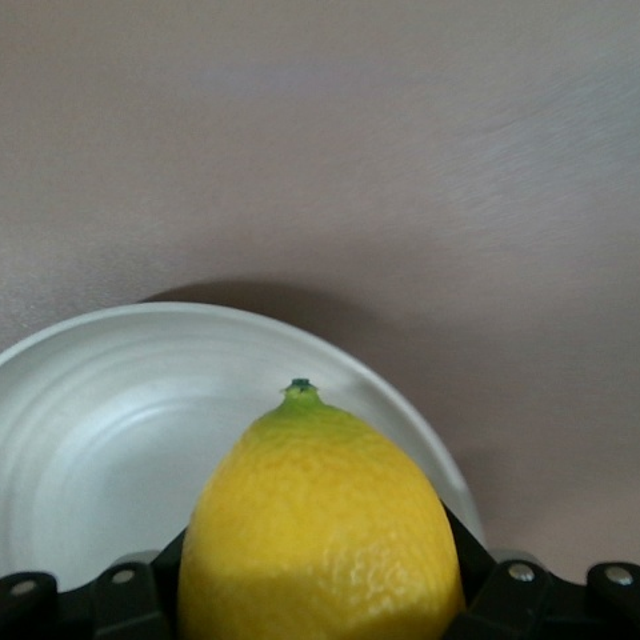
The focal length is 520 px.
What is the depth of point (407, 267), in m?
0.169
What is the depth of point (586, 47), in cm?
15.7
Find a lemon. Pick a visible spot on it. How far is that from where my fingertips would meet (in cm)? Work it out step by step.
Where the fingertips would meet: at (330, 510), depth ~ 16.4 cm
Lemon: at (318, 539), depth ~ 10.0 cm
Forward = object depth - fingertip depth = 10.0 - 16.4 = -6.4 cm
Right of the fingertips ~ 0.2 cm
Down from the fingertips ~ -1.8 cm
Distance = sqrt(forward**2 + right**2 + down**2) = sqrt((-6.4)**2 + 0.2**2 + (-1.8)**2) = 6.7 cm
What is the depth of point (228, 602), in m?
0.096
